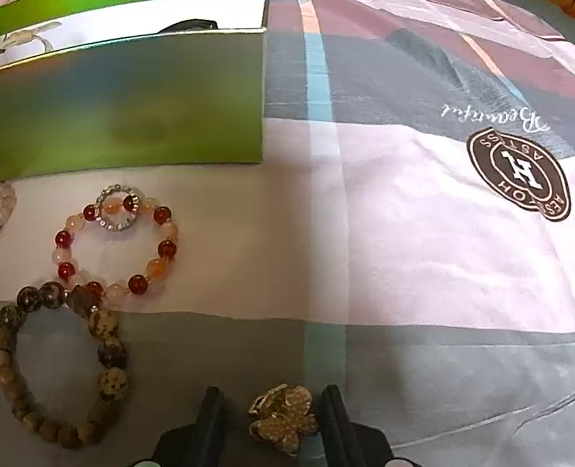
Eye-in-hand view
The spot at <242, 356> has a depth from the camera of 13 centimetres.
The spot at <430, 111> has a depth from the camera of 25 centimetres.
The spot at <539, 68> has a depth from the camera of 37 centimetres.
